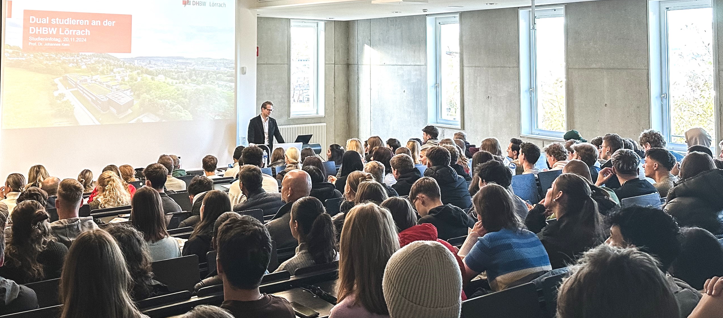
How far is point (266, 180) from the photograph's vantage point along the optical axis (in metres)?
6.56

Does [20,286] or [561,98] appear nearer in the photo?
[20,286]

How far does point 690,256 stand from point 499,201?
2.64 ft

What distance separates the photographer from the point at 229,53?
1211 cm

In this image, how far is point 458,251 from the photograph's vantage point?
4023 millimetres

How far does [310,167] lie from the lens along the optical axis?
6.36 meters

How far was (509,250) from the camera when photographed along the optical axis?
3.46m

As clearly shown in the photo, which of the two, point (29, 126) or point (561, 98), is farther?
point (561, 98)

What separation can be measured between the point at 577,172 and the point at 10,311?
437cm

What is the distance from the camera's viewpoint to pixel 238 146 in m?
9.35

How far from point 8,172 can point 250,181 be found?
19.1ft

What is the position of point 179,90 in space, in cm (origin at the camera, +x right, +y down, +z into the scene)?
(-282, -107, 1158)

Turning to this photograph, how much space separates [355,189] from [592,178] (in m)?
2.74

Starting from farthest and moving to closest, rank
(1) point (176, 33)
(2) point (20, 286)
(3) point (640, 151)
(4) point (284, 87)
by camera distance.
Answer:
(4) point (284, 87) → (1) point (176, 33) → (3) point (640, 151) → (2) point (20, 286)

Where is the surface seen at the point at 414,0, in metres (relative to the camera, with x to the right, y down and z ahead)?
(0.71, -2.17, 10.57)

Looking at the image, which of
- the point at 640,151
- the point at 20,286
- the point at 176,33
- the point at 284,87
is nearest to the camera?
the point at 20,286

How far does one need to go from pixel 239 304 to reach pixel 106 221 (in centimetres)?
325

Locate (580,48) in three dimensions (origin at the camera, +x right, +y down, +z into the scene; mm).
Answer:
(3085, -1562, 11218)

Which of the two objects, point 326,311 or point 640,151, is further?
point 640,151

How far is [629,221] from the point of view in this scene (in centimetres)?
313

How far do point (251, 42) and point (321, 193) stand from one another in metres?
6.94

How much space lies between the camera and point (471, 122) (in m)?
13.0

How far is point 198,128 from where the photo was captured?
1190cm
